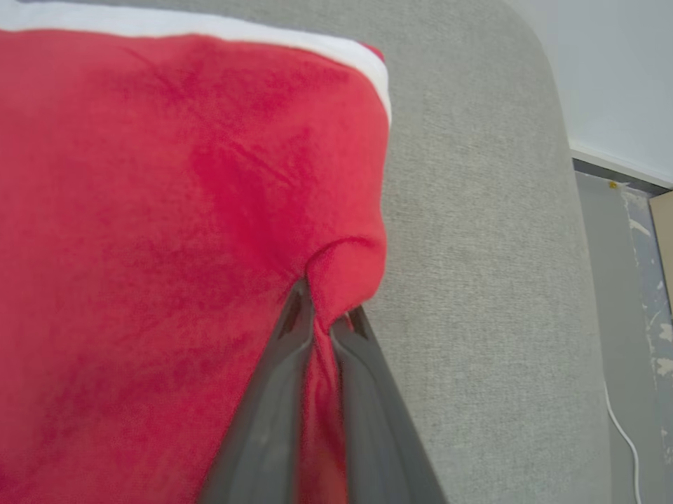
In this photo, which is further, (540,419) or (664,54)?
(664,54)

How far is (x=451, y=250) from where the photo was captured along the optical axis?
0.187m

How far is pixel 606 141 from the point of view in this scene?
64.7cm

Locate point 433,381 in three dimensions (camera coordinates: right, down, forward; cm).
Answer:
(4.8, 6.4, 16.5)

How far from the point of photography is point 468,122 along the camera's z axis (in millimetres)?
218

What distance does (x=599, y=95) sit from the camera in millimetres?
549

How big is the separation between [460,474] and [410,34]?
252mm

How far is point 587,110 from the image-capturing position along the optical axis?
579mm

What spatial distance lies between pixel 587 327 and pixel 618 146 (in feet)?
2.081

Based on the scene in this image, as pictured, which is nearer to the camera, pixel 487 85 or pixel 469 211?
pixel 469 211

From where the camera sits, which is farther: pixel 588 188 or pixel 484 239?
pixel 588 188

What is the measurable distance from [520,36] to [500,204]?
0.533 ft

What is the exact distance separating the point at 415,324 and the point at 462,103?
0.474ft

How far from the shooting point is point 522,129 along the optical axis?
240mm

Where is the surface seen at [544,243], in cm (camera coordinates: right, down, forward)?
(13.2, -0.6, 21.8)

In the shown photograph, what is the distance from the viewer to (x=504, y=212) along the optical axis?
210 mm

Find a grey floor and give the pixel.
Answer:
(606,279)

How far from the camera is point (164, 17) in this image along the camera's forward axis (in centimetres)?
15.2

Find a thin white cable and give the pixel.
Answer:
(628, 441)
